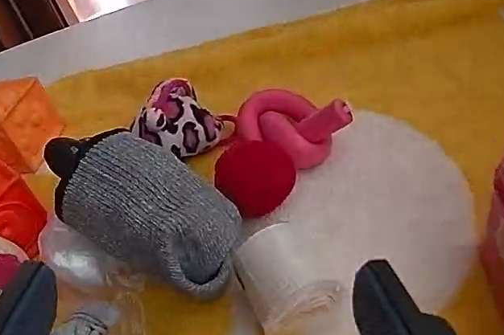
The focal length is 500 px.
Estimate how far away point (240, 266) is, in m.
0.200
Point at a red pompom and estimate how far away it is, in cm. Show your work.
Location: (255, 174)
Edge pixels: (230, 147), (281, 203)
Apparent size = √((281 − 230)² + (203 − 147)²) = 76 px
Actual size ≈ 3.9 cm
Distance from the camera = focal length × actual size / apparent size = 500 × 3.9 / 76 = 25.7 cm
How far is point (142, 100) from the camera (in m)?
0.384
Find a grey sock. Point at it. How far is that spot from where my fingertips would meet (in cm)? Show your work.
Where the fingertips would meet: pixel (208, 274), depth ≈ 12.9 cm
Grey sock: pixel (130, 197), depth ≈ 22.4 cm
Ahead = object depth − fingertip depth = 22.4 − 12.9 = 9.5 cm
Right of the fingertips ≈ -3.5 cm
Down from the fingertips ≈ -0.9 cm
Straight-line distance = √(ahead² + right² + down²) = √(9.5² + (-3.5)² + (-0.9)²) = 10.2 cm
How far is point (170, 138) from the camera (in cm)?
28.9
